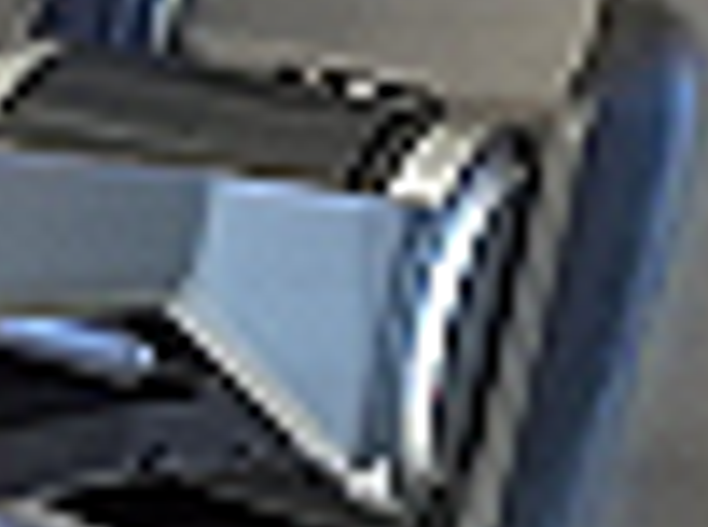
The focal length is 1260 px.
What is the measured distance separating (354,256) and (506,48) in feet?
0.515

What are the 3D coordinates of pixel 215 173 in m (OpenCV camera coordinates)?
(-0.029, -0.019, 0.271)

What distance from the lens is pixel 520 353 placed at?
14.37 inches

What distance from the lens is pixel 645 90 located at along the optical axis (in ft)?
1.240

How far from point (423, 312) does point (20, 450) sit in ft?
0.391

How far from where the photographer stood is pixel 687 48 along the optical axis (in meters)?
0.389

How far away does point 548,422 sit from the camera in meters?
0.373

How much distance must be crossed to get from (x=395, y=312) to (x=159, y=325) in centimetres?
7.1

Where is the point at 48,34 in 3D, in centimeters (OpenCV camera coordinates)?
(-11.1, -8.3, 46.7)

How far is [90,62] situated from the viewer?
0.406 m

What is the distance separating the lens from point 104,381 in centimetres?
29.7

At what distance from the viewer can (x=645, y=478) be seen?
37.7cm

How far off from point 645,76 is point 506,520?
0.141 meters

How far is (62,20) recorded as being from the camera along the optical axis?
0.471 metres

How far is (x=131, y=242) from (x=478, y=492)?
162mm

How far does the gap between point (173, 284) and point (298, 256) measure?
4.4 cm

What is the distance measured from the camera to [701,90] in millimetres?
385

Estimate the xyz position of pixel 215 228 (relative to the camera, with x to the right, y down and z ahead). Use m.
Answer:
(-0.030, -0.007, 0.275)
